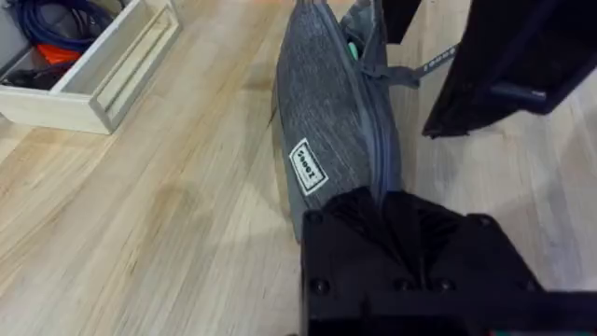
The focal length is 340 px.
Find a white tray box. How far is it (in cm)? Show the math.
Pixel: (94, 75)
Endpoints: (30, 125), (178, 30)
Apparent size = √((178 − 30)² + (125 − 30)²) = 176 px
Actual size ≈ 18.8 cm
Depth = focal length × actual size ÷ apparent size = 340 × 18.8 ÷ 176 = 36.3 cm
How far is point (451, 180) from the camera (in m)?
0.28
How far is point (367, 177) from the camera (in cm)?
20.4
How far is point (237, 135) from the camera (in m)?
0.32
